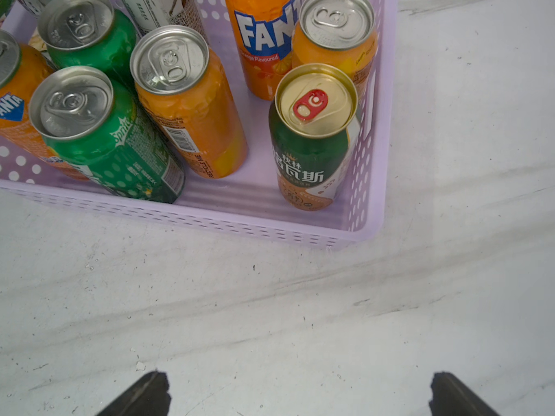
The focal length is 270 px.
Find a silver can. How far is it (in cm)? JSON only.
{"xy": [156, 10], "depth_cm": 21.1}
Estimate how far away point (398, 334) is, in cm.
25.2
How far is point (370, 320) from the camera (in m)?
0.255
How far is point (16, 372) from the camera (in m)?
0.245
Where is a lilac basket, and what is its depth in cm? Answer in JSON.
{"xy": [241, 205], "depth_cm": 28.3}
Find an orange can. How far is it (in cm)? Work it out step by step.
Pixel: (184, 91)
Opposite edges: (150, 115), (229, 89)
Size in pixels = sqrt((229 - 150)**2 + (115 - 89)**2) = 83 px
Actual size ~ 6.0 cm
Distance from the camera = focal length * actual size / size in pixels = 270 * 6.0 / 83 = 19.5 cm
